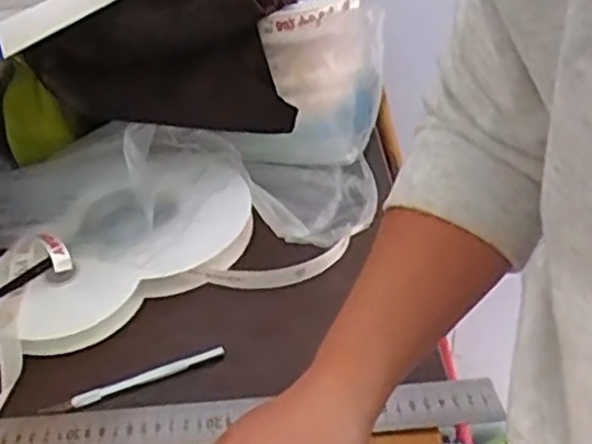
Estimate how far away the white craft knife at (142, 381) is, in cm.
55.1
